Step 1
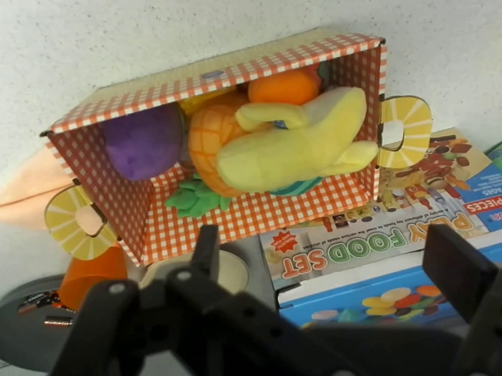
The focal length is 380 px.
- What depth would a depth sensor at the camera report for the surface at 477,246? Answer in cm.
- That's 36.6 centimeters.
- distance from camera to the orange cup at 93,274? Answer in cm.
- It's 45.2 centimeters away.
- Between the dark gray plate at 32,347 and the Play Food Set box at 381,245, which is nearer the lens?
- The Play Food Set box, by the look of it.
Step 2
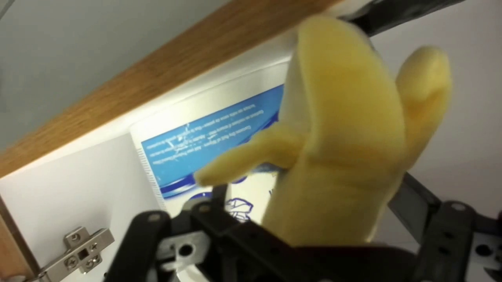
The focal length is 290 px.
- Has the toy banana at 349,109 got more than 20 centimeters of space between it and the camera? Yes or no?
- No
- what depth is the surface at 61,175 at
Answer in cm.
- Estimated at 29.7 centimeters.
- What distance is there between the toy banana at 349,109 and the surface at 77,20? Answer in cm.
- They're about 72.1 centimeters apart.
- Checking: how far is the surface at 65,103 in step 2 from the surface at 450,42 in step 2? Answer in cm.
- Estimated: 82.6 centimeters.
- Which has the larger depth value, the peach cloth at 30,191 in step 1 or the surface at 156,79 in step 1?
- The peach cloth at 30,191 in step 1.
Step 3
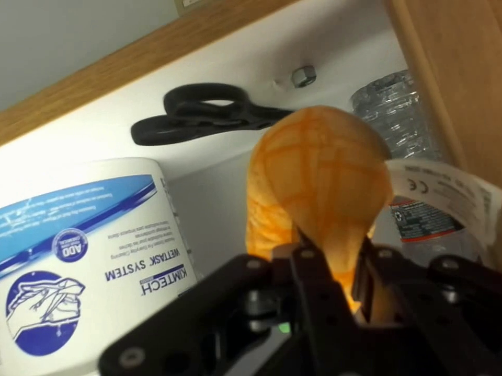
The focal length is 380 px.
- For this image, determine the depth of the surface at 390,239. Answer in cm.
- I'd estimate 43.0 centimeters.
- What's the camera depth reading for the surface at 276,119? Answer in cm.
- I'd estimate 30.5 centimeters.
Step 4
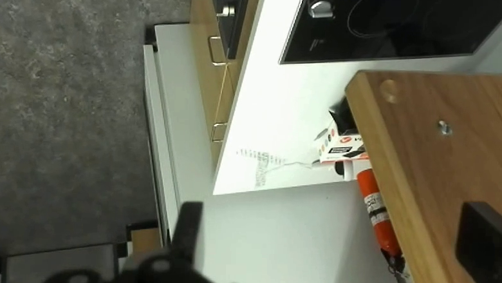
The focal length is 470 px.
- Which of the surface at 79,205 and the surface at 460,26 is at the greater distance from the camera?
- I'd go with the surface at 79,205.
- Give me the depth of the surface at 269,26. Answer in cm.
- Its depth is about 97.2 centimeters.
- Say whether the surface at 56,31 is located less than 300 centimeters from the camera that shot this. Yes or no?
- Yes
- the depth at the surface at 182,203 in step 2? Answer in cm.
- Looks like 22.0 centimeters.
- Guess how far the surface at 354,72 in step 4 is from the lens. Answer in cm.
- Depth: 117.3 centimeters.
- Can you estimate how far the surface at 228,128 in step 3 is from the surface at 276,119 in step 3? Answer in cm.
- I get 4.2 centimeters.
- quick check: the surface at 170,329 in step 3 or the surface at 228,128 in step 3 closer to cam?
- The surface at 170,329 in step 3, by the look of it.
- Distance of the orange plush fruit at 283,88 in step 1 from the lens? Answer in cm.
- I'd say 30.6 centimeters.
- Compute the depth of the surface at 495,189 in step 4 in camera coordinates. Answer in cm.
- 23.3 centimeters from the camera.
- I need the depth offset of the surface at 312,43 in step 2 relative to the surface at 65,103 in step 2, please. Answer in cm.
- Looks like -64.2 centimeters.
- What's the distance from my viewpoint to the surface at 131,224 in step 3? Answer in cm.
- 29.1 centimeters or so.
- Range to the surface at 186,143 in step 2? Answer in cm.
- 20.5 centimeters or so.
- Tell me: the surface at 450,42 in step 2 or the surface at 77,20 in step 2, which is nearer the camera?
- The surface at 450,42 in step 2 is the nearer one.
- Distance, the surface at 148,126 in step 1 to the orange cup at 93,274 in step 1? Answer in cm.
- Roughly 22.2 centimeters.
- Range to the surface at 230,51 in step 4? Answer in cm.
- I'd estimate 122.0 centimeters.
